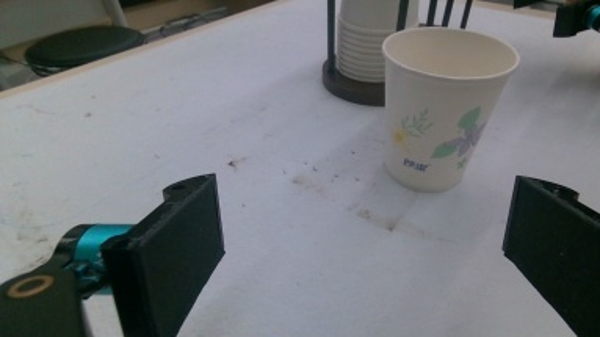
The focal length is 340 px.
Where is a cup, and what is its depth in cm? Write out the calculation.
Pixel: (450, 66)
Opposite edges: (451, 30), (451, 187)
Size in pixels = 187 − 30 = 157 px
Real size ≈ 9.6 cm
Distance from the camera = focal length × real size / size in pixels = 340 × 9.6 / 157 = 20.8 cm
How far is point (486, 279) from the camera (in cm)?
16.9
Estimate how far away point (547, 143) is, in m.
0.256
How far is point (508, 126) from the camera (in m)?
0.275
